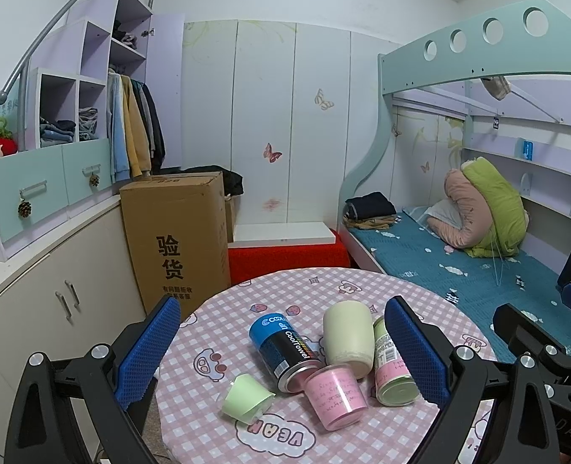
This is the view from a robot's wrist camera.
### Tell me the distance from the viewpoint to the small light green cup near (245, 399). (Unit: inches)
Its depth is about 9.4 inches.

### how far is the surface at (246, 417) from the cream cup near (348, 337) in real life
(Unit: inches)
It's about 6.5 inches.

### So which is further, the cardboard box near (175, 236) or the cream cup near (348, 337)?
The cardboard box is deeper.

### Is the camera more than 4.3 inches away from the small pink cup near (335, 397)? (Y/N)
Y.

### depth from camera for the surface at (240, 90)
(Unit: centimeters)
About 147.3 centimeters from the camera.

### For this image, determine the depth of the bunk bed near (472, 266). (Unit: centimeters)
Roughly 113.7 centimeters from the viewpoint.

